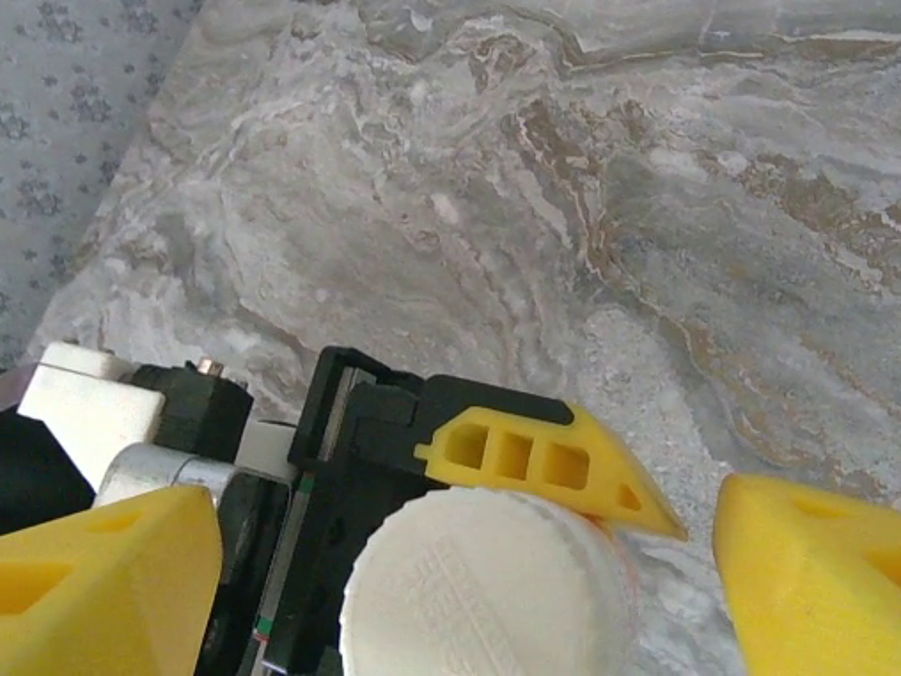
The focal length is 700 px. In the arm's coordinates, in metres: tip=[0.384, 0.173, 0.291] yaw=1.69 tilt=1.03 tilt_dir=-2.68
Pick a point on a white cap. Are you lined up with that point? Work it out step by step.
White cap: pixel (477, 582)
Spot straight below the gripper: (515, 524)
Gap right in the picture: about -0.006 m
Gap up in the picture: about -0.007 m
Picture right, in the arm's axes = (cos(yaw), sin(yaw)) = (cos(1.69), sin(1.69)) = (-0.119, 0.993)
Picture up, in the arm's axes = (-sin(yaw), cos(yaw)) = (-0.993, -0.119)
Move = gap right * picture right + gap up * picture up = -0.006 * (-0.119, 0.993) + (-0.007) * (-0.993, -0.119) = (0.008, -0.005) m
Target = tip + move = (0.384, 0.173) + (0.008, -0.005) = (0.392, 0.168) m
Length of the move = sqrt(0.008^2 + (-0.005)^2) = 0.009 m
Lined up (within 0.02 m)? 0.009 < 0.02, so yes
